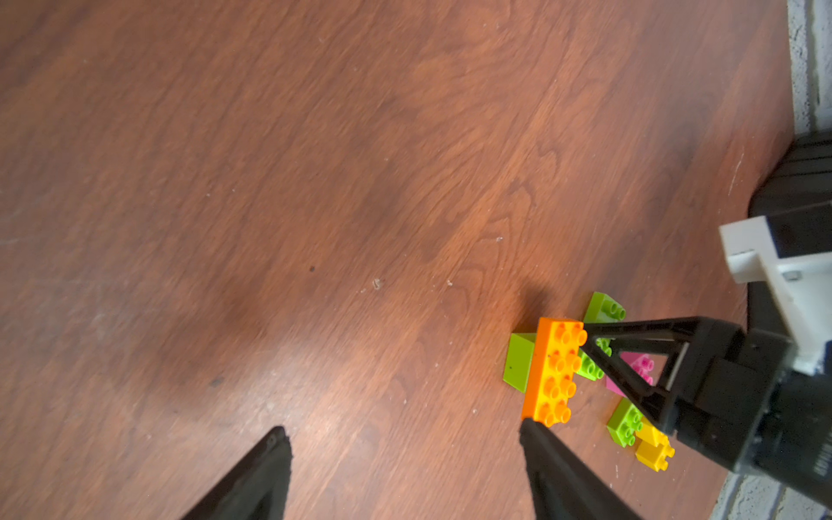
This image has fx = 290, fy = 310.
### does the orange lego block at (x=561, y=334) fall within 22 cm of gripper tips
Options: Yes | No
Yes

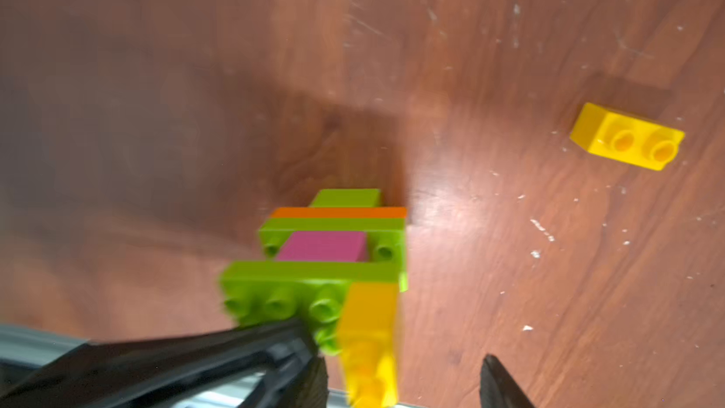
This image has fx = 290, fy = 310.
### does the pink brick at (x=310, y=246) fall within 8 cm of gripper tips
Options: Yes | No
Yes

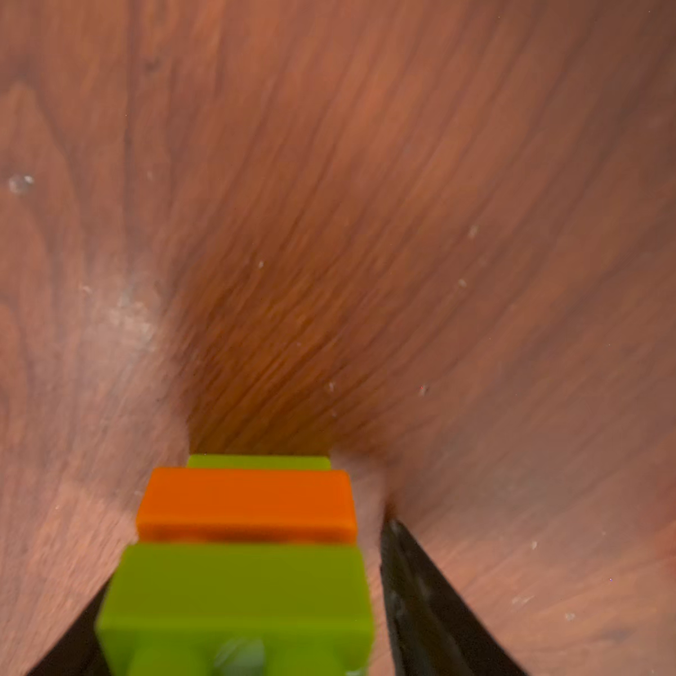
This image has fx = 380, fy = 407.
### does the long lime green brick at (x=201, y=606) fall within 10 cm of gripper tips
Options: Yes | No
Yes

